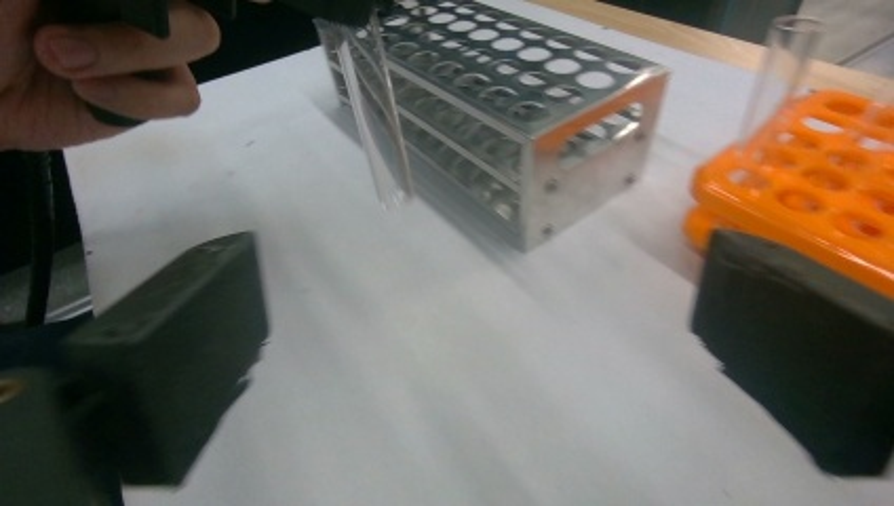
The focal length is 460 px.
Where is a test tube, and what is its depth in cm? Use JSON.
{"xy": [795, 30], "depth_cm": 16.8}
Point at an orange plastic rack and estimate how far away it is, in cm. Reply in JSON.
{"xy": [795, 188], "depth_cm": 20.2}
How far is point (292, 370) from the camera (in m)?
0.219
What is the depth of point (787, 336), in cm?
7.1
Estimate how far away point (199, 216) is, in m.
0.311
